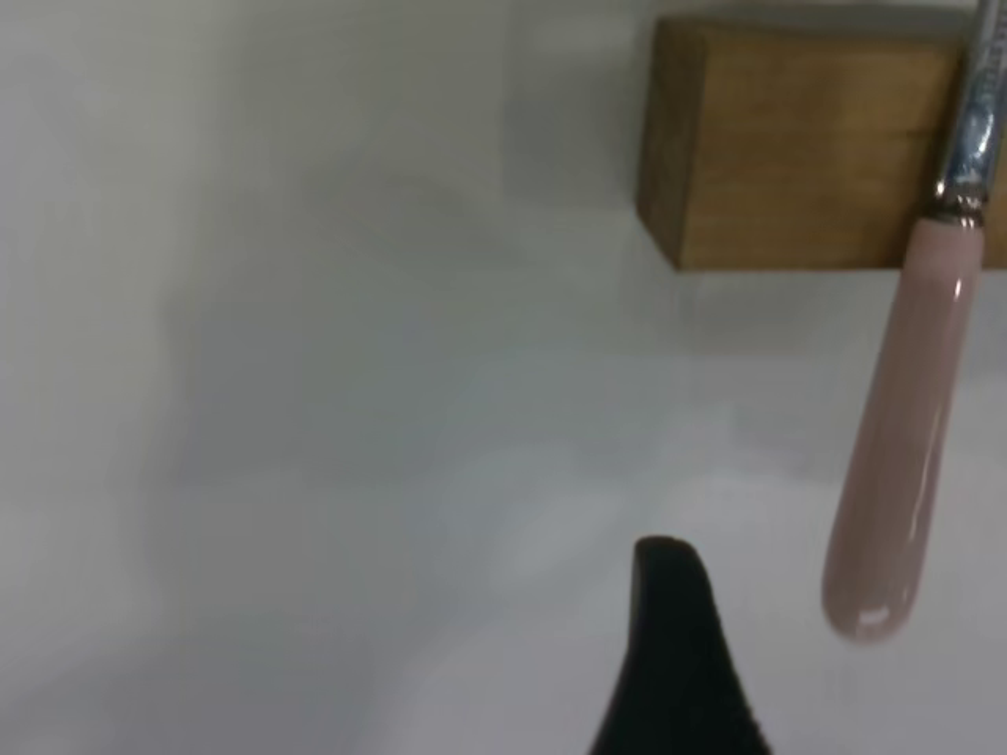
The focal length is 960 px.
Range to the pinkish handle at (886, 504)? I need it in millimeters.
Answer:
roughly 135 millimeters
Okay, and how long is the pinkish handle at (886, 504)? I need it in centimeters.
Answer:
roughly 5.9 centimeters
